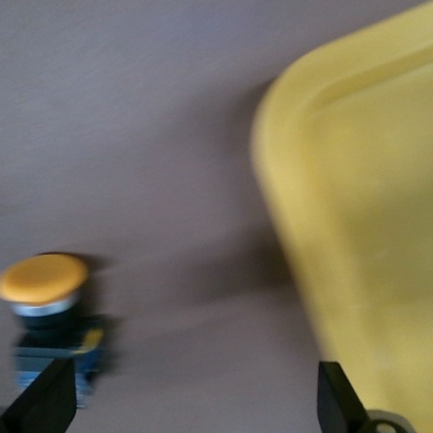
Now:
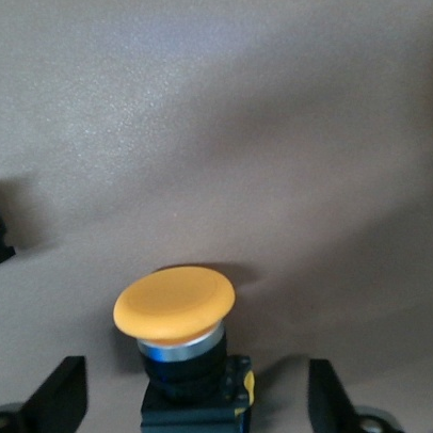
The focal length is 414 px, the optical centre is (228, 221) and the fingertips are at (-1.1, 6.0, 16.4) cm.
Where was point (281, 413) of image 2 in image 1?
[125, 358]
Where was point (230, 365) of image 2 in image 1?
[84, 322]
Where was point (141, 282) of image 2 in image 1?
[21, 263]
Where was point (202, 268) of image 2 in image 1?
[68, 257]
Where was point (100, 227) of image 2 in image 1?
[0, 221]
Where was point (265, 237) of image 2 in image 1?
[115, 240]
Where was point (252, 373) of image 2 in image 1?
[101, 329]
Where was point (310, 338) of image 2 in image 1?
[147, 309]
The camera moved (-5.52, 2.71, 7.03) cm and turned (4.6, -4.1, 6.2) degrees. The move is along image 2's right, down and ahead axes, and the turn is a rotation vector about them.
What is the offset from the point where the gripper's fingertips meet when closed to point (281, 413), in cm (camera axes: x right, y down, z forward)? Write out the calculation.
Same point in image 1: (125, 358)
Lens distortion: small
Without the rotation = (125, 358) rotated by (-4.6, 4.1, -6.2) degrees = (171, 403)
Shift in x = 171 − 281 = -110 px
Pixels from centre = 171 − 228 = -57 px
Depth = (focal length × move right − pixels from centre × move ahead) / shift = (414 × (-5.52) − (-57) × 7.03) / (-110) = (-2285.28 − (-400.71)) / (-110) = -1884.57 / (-110) = 17.1 cm
Right of the camera = (x − centre x) × depth / focal length = (281 − 228) × 17.1 / 414 = 2.2 cm
Down from the camera = (y − centre y) × depth / focal length = (413 − 221) × 17.1 / 414 = 7.9 cm
Offset = (right, down, depth) − fingertips = (2.2, 7.9, 17.1) − (-1.1, 6.0, 16.4) = (3.3, 1.9, 0.7) cm
Is that point where the fingertips would close? no
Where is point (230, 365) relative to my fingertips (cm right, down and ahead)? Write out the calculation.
Same point in image 1: (84, 322)
Lens distortion: small
Without the rotation = (84, 322) rotated by (-4.6, 4.1, -6.2) degrees = (127, 369)
Shift in x = 127 − 230 = -103 px
Pixels from centre = 127 − 228 = -101 px
Depth = (focal length × move right − pixels from centre × move ahead) / shift = (414 × (-5.52) − (-101) × 7.03) / (-103) = (-2285.28 − (-710.03)) / (-103) = -1575.25 / (-103) = 15.3 cm
Right of the camera = (x − centre x) × depth / focal length = (230 − 228) × 15.3 / 414 = 0.1 cm
Down from the camera = (y − centre y) × depth / focal length = (365 − 221) × 15.3 / 414 = 5.3 cm
Offset = (right, down, depth) − fingertips = (0.1, 5.3, 15.3) − (-1.1, 6.0, 16.4) = (1.2, -0.7, -1.1) cm
Is that point where the fingertips would close? yes
